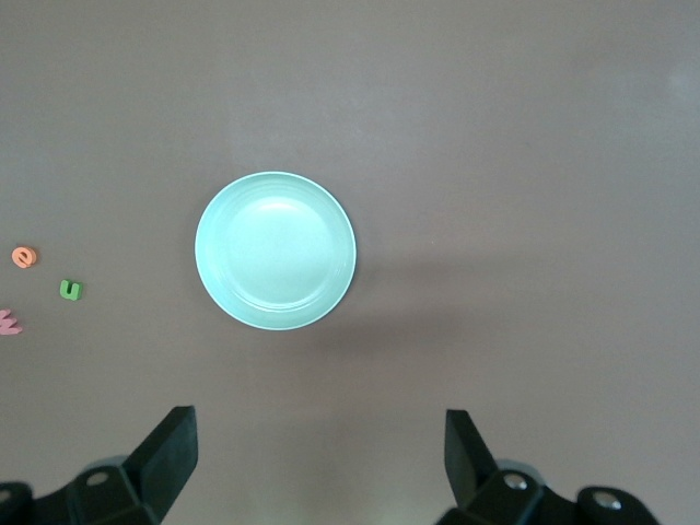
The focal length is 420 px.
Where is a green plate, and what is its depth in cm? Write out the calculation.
Position in the image: (275, 249)
Edge pixels: (195, 251), (356, 251)
Span in pixels = 356 - 195 = 161 px
Actual span: about 19.8 cm
Depth = focal length * actual span / span in pixels = 420 * 19.8 / 161 = 51.7 cm
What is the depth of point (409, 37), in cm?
50.2
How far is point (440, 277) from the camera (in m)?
0.553
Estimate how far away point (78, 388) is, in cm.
58.0
